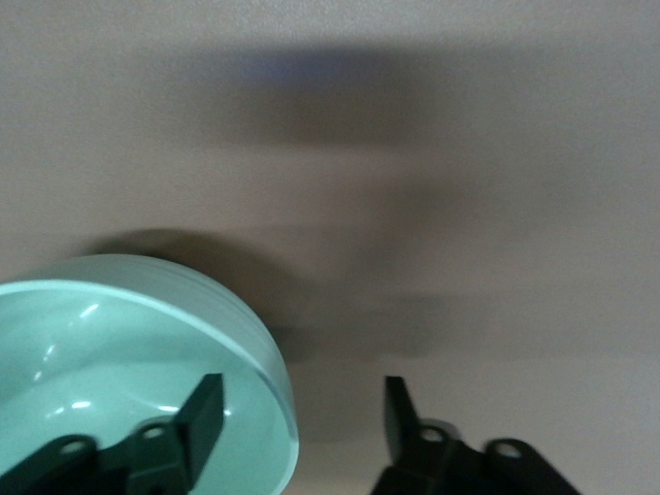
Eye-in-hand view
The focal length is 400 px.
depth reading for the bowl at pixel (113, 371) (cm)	18.9
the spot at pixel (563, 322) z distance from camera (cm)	18.3
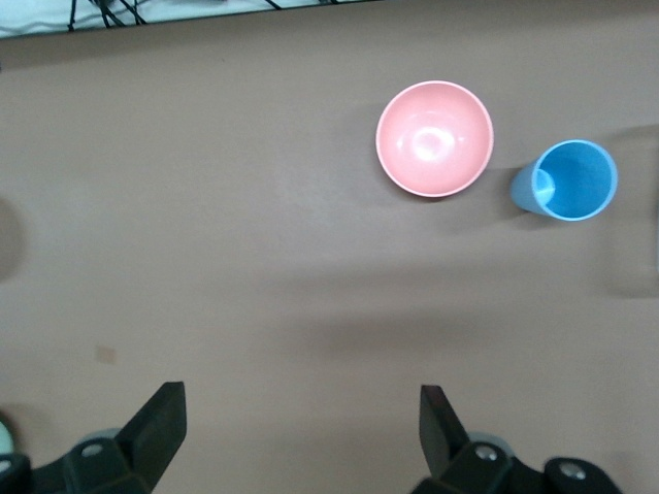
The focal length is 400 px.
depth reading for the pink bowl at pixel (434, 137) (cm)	50.5
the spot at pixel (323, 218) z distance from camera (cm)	53.8
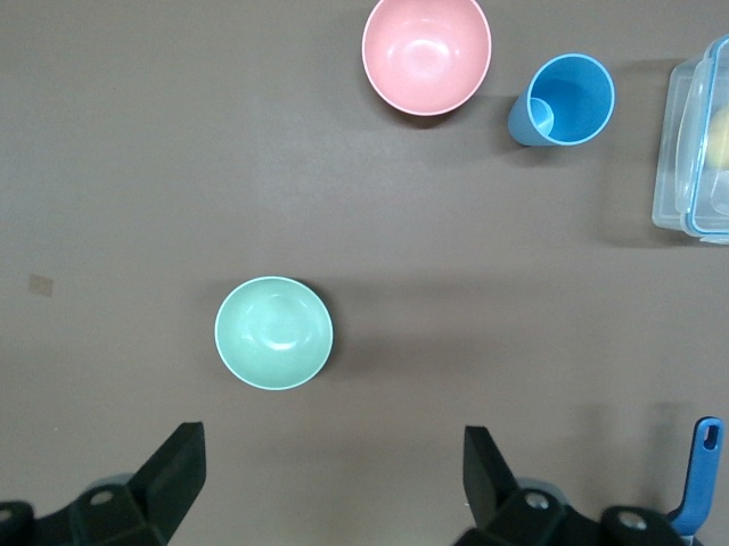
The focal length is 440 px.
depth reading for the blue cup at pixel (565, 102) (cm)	48.1
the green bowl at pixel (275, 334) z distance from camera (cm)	55.7
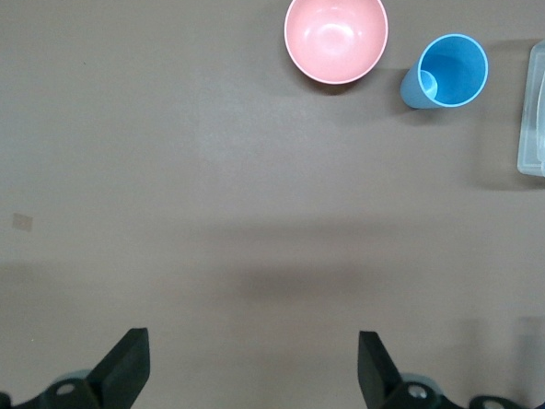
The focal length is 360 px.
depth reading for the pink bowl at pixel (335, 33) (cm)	49.9
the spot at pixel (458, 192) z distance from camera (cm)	53.5
